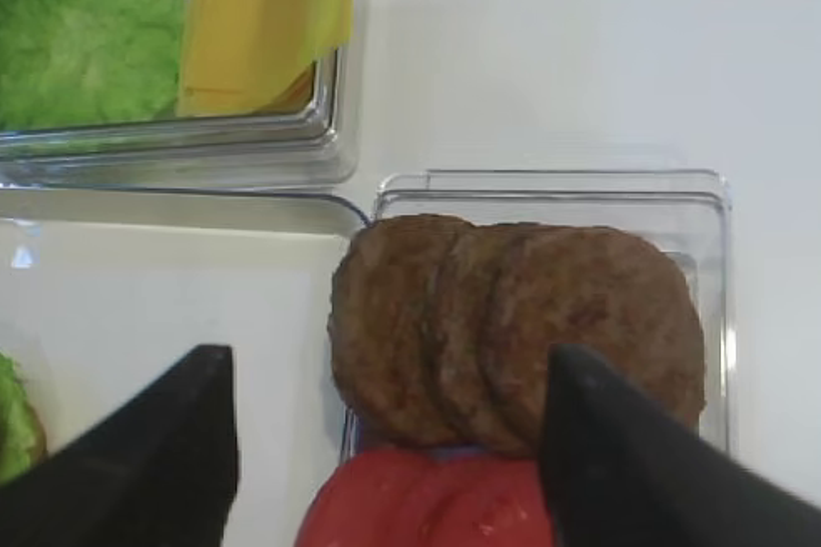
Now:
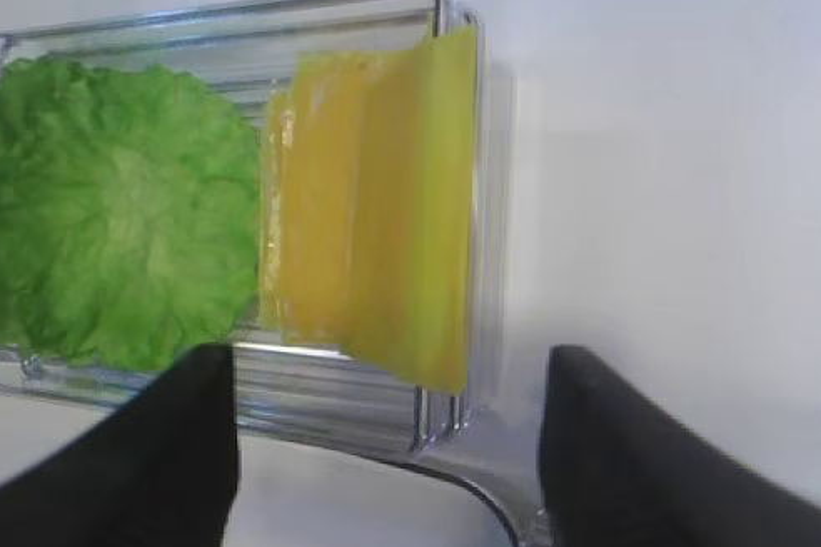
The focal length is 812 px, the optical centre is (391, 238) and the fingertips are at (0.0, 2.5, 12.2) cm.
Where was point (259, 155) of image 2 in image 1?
[185, 6]
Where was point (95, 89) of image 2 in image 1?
out of view
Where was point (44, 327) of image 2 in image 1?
out of view
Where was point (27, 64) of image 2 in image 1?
out of view
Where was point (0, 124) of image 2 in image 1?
out of view
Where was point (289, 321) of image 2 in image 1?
[202, 105]
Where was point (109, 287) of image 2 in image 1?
[45, 101]
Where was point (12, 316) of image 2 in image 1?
out of view
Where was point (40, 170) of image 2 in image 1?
[5, 5]
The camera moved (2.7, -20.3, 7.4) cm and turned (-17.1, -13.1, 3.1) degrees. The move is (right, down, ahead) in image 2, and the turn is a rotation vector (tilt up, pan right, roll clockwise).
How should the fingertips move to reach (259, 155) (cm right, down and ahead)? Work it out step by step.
In image 1: (185, 6)
Lens distortion: small
With the camera's turn undone = (185, 6) rotated by (17.1, 13.1, -3.1) degrees = (341, -268)
Disparity in y = -268 − 155 = -423 px
Pixels from centre = -268 − 238 = -506 px
Depth = (focal length × move down − pixels from centre × move ahead) / disparity = (812 × (-20.3) − (-506) × 7.4) / (-423) = (-16483.6 − (-3744.4)) / (-423) = -12739.2 / (-423) = 30.1 cm
Right of the camera = (x − centre x) × depth / focal length = (259 − 391) × 30.1 / 812 = -4.9 cm
Down from the camera = (y − centre y) × depth / focal length = (155 − 238) × 30.1 / 812 = -3.1 cm
From the fingertips = (right, down, depth) − fingertips = (-4.9, -3.1, 30.1) − (0.0, 2.5, 12.2) = (-4.9, -5.6, 17.9) cm
Between the fingers? no
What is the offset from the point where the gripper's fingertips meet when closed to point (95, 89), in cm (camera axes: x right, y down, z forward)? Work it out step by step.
In image 1: out of view, so can't triangulate
Estimated depth ≈ 33.0 cm
Right of the camera = (x − centre x) × depth / focal length = (95 − 391) × 33.0 / 812 = -12.0 cm
Down from the camera = (y − centre y) × depth / focal length = (89 − 238) × 33.0 / 812 = -6.1 cm
From the fingertips = (right, down, depth) − fingertips = (-12.0, -6.1, 33.0) − (0.0, 2.5, 12.2) = (-12.0, -8.6, 20.8) cm
Between the fingers? no
